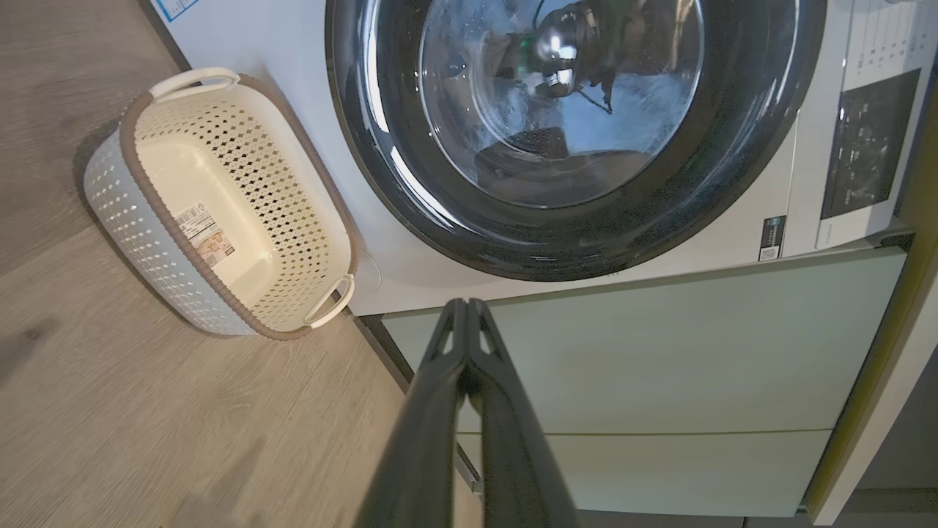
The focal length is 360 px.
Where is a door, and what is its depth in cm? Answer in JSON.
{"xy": [586, 254], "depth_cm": 46.5}
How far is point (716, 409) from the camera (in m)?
0.643
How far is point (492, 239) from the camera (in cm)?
48.6
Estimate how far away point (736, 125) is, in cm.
35.4
